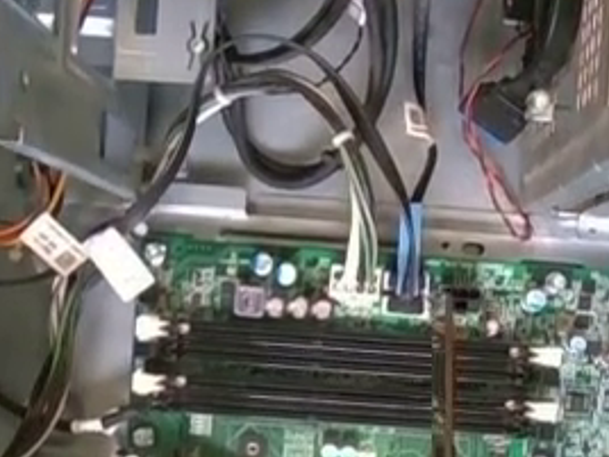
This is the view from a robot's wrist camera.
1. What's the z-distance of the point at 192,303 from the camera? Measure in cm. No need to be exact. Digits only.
36
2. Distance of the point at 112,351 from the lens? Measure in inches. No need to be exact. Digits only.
14
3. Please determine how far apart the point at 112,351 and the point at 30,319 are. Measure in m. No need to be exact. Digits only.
0.04
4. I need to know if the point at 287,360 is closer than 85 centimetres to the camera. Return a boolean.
true
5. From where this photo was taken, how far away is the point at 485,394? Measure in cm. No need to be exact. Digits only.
34
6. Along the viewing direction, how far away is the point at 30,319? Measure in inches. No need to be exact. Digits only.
14
